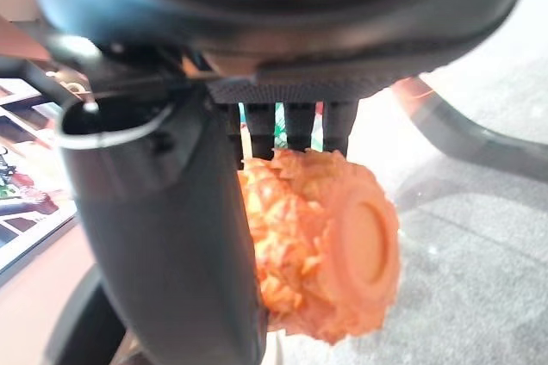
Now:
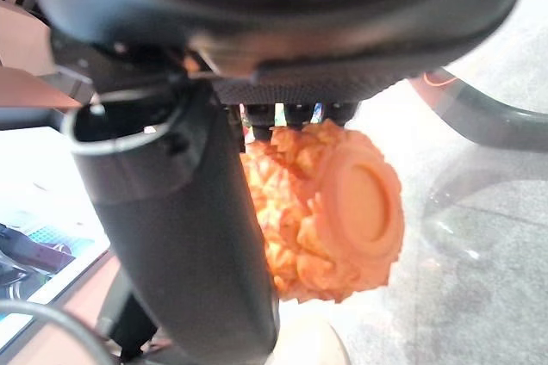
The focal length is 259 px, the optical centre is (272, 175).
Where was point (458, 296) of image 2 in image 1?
[404, 293]
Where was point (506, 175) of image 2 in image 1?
[464, 187]
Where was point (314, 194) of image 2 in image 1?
moved
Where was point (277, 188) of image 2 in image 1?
moved
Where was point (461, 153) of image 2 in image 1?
[429, 161]
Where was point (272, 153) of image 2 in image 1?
moved
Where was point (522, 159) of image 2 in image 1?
[481, 175]
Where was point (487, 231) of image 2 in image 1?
[438, 237]
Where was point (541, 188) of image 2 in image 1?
[492, 204]
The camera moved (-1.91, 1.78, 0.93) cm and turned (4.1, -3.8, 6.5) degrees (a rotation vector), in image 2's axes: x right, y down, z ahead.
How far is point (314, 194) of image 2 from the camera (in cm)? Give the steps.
In image 1: it moved, so can't triangulate
Estimated depth ≈ 9.5 cm
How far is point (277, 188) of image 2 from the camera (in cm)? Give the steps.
In image 1: it moved, so can't triangulate
Estimated depth ≈ 9.9 cm
